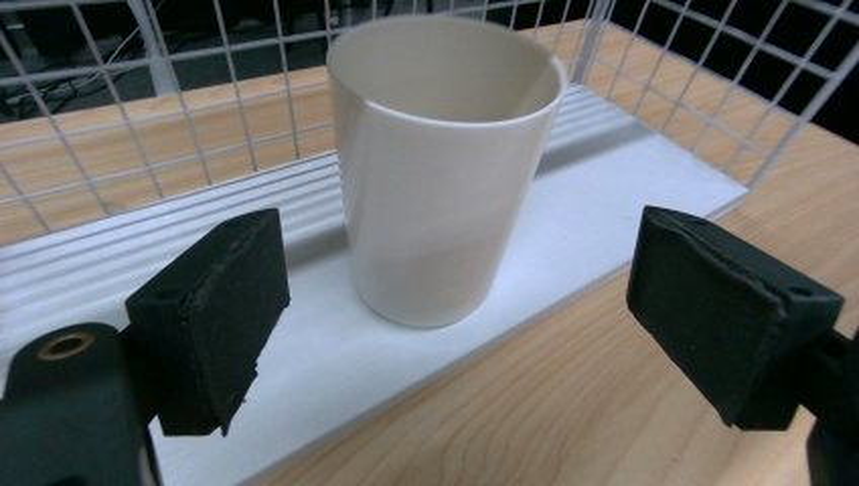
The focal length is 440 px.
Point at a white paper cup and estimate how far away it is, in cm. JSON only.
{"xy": [448, 86], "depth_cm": 17.1}
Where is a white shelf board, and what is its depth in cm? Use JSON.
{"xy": [345, 359], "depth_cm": 17.7}
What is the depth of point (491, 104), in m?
0.169
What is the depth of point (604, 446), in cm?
17.8
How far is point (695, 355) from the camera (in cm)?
8.1
